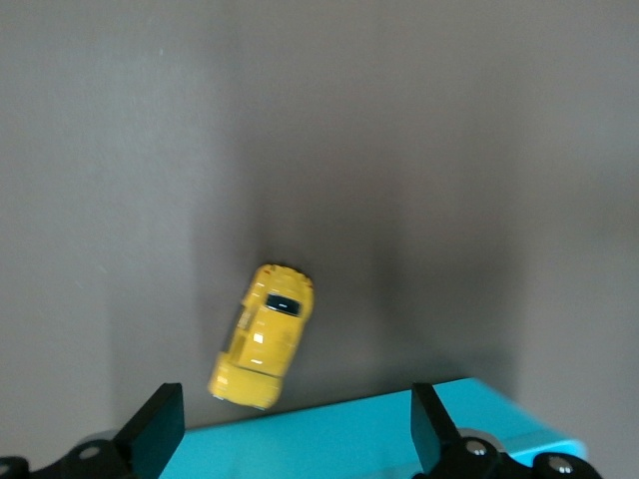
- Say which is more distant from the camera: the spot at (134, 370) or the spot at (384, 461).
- the spot at (134, 370)
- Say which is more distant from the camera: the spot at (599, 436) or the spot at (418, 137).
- the spot at (599, 436)
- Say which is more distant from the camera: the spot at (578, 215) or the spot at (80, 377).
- the spot at (578, 215)
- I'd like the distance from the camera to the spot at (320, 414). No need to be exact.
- around 11 in
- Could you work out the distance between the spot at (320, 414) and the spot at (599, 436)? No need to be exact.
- around 12 in
